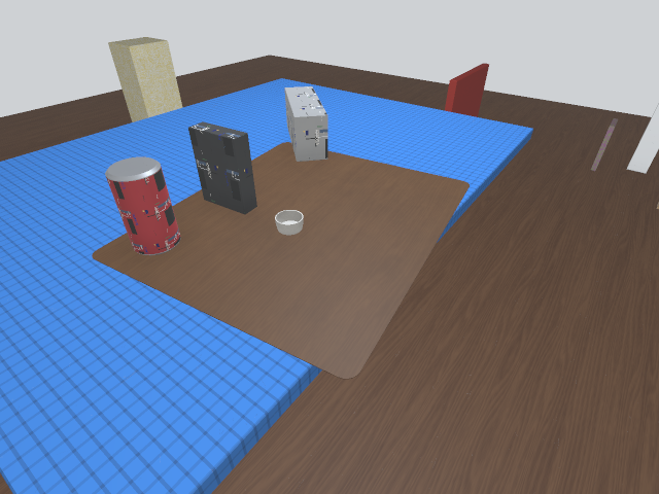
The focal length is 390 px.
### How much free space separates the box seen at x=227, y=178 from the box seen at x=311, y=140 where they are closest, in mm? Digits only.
180

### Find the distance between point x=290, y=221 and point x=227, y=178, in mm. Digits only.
120

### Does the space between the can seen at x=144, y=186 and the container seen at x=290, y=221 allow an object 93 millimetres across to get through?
yes

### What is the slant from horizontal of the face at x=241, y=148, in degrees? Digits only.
90

